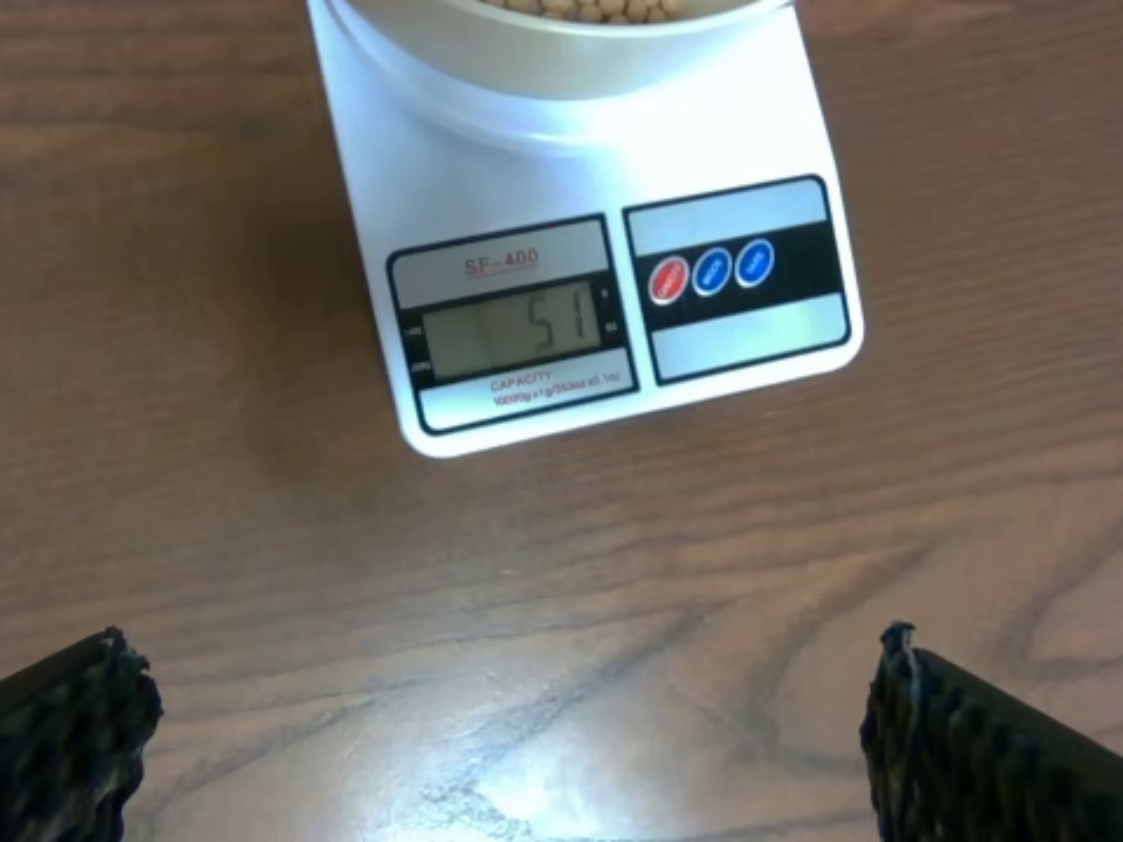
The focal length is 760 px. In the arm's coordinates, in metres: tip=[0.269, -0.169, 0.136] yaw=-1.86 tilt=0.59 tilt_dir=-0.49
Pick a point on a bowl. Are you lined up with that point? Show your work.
Bowl: at (518, 54)
Where the gripper would land: (450, 583)
Offset right in the image ≈ 0.008 m
Offset up in the image ≈ 0.120 m
Image right, in the arm's axes = (cos(yaw), sin(yaw)) = (cos(-1.86), sin(-1.86)) = (-0.285, -0.958)
Image up, in the arm's axes = (-sin(yaw), cos(yaw)) = (0.958, -0.285)
Move = offset right × image right + offset up × image up = 0.008 × (-0.285, -0.958) + 0.120 × (0.958, -0.285) = (0.113, -0.042) m
Target = tip + move = (0.269, -0.169) + (0.113, -0.042) = (0.382, -0.211) m
Length of the move = √(0.113² + (-0.042)²) = 0.121 m
Lined up (within 0.02 m)? 0.121 ≥ 0.02, so no
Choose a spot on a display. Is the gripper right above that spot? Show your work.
Display: at (518, 328)
Where the gripper would land: (450, 583)
Offset right in the image ≈ 0.018 m
Offset up in the image ≈ 0.076 m
Image right, in the arm's axes = (cos(yaw), sin(yaw)) = (cos(-1.86), sin(-1.86)) = (-0.285, -0.958)
Image up, in the arm's axes = (-sin(yaw), cos(yaw)) = (0.958, -0.285)
Move = offset right × image right + offset up × image up = 0.018 × (-0.285, -0.958) + 0.076 × (0.958, -0.285) = (0.068, -0.039) m
Target = tip + move = (0.269, -0.169) + (0.068, -0.039) = (0.337, -0.208) m
Length of the move = √(0.068² + (-0.039)²) = 0.078 m
Lined up (within 0.02 m)? 0.078 ≥ 0.02, so no
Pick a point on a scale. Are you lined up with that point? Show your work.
Scale: at (607, 249)
Where the gripper would land: (450, 583)
Offset right in the image ≈ 0.044 m
Offset up in the image ≈ 0.101 m
Image right, in the arm's axes = (cos(yaw), sin(yaw)) = (cos(-1.86), sin(-1.86)) = (-0.285, -0.958)
Image up, in the arm's axes = (-sin(yaw), cos(yaw)) = (0.958, -0.285)
Move = offset right × image right + offset up × image up = 0.044 × (-0.285, -0.958) + 0.101 × (0.958, -0.285) = (0.084, -0.071) m
Target = tip + move = (0.269, -0.169) + (0.084, -0.071) = (0.353, -0.240) m
Length of the move = √(0.084² + (-0.071)²) = 0.110 m
Lined up (within 0.02 m)? 0.110 ≥ 0.02, so no
